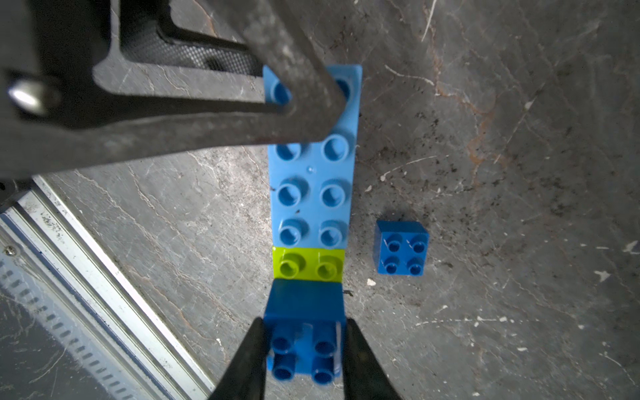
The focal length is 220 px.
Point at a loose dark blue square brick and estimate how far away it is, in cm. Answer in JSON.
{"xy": [402, 249], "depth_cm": 15.5}
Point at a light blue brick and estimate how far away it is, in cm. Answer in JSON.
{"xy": [311, 194], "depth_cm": 8.8}
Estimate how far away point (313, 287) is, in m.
0.099
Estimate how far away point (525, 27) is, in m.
0.127
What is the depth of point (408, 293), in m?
0.188
